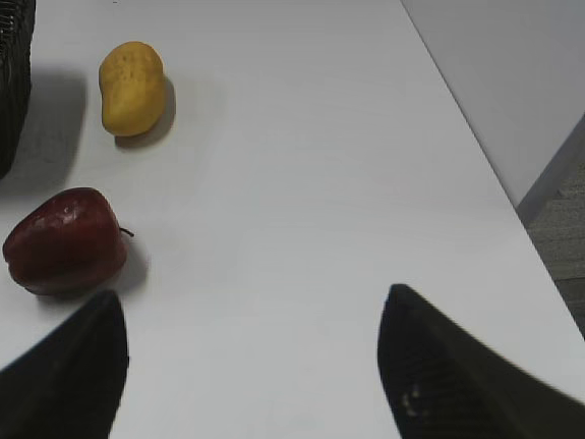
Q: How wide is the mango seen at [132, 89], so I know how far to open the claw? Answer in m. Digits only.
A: 0.060
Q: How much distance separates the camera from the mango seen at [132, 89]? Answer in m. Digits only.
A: 0.447
